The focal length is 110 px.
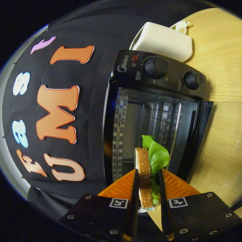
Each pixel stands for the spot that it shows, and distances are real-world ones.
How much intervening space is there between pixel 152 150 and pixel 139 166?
3.1cm

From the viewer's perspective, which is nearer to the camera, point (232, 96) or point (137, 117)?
point (232, 96)

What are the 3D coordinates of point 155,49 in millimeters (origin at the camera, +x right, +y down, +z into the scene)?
(68, -201, 204)

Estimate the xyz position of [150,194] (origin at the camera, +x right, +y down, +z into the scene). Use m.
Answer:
(0.031, 0.109, 0.109)

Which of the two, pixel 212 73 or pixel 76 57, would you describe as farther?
pixel 76 57

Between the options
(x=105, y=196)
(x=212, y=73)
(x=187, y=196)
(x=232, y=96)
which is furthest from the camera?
(x=212, y=73)

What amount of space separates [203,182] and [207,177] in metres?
0.020

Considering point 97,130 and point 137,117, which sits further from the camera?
point 97,130

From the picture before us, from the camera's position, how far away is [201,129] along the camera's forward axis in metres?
0.161

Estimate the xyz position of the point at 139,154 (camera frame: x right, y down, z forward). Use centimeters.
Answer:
(2.4, 5.2, 14.2)

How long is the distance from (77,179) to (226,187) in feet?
3.040

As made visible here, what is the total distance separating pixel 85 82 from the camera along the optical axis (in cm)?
57.5

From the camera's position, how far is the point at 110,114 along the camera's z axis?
0.144 m

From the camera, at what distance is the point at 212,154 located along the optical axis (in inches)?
5.80

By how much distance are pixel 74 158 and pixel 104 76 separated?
616mm

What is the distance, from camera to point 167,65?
0.120 meters

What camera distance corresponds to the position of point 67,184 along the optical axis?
2.377 ft

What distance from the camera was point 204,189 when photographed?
136 mm

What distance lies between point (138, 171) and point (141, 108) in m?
0.267

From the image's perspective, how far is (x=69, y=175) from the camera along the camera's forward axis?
0.701 meters

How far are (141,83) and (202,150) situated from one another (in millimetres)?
196

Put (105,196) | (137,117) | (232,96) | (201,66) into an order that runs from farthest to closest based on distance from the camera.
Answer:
(137,117)
(201,66)
(232,96)
(105,196)

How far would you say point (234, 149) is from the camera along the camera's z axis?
0.100m
